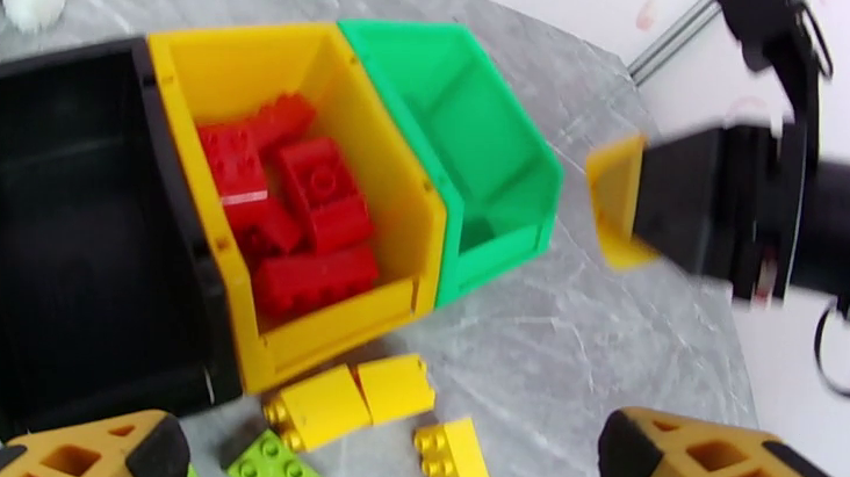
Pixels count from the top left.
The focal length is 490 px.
- fingers-to-yellow bin @ [217, 73] vertical offset, gripper frame: 0.031 meters up
- horizontal and vertical TCP correction for the yellow lego @ [453, 461]: 0.030 meters to the right, 0.149 meters down
- lateral correction for the black bin @ [88, 313]: Left
